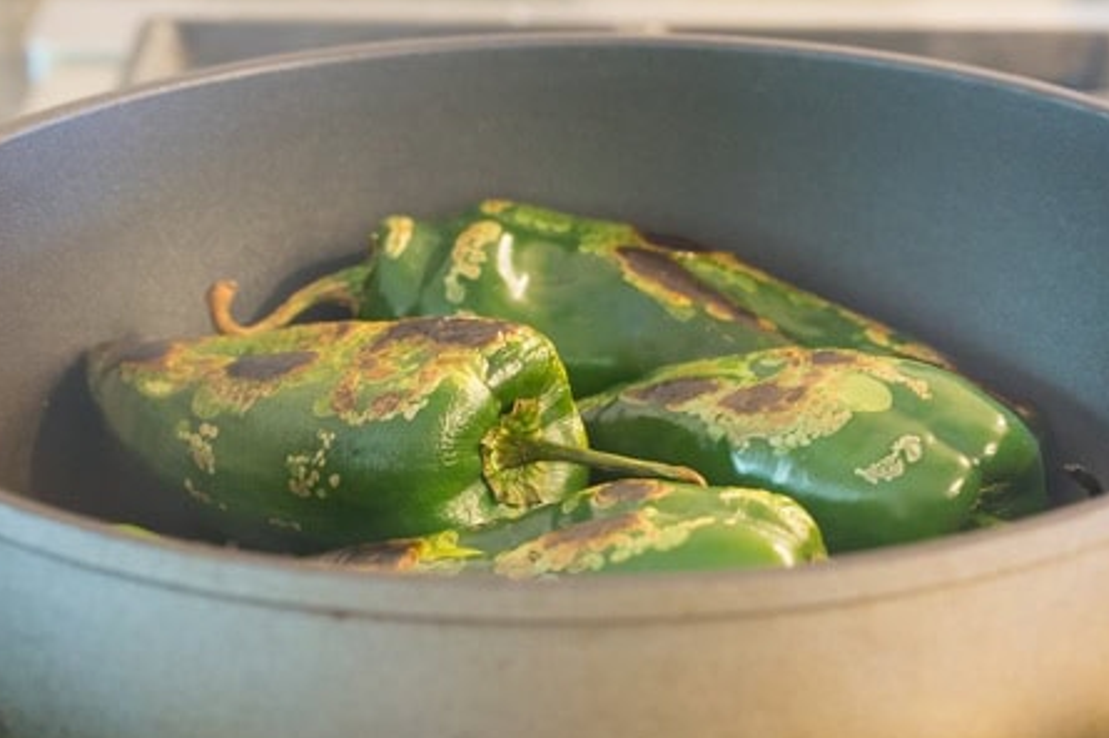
1. What's your best estimate of how long the pepper stem located at (599, 462) is? Give it in cm.
3.6 cm
2. What's the depth to the roasted poblano pepper located at (586, 290)? Give it in cm.
60.1 cm
3. What does the roasted poblano pepper located at (586, 290) measure lengthwise? Give it in cm.
14.4 cm
4. How long would a straight line from the roasted poblano pepper located at (586, 290) to the pepper stem located at (599, 462) be? Give it in cm.
7.0 cm
